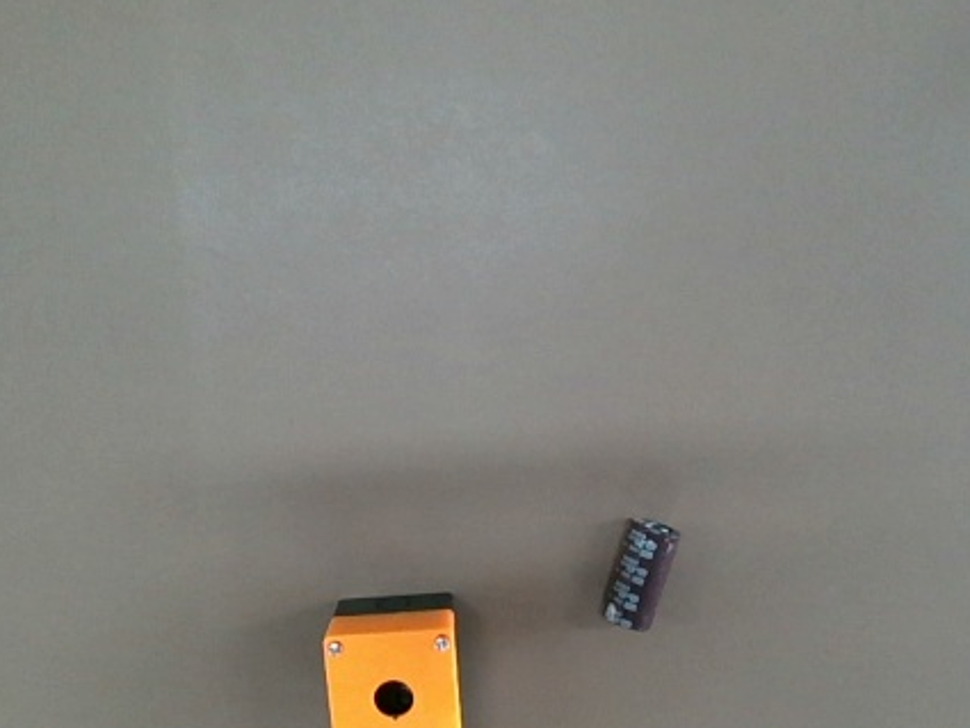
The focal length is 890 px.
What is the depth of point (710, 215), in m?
0.50
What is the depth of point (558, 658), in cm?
55.0
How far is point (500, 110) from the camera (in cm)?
48.5
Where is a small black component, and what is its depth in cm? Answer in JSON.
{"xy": [642, 573], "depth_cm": 51.4}
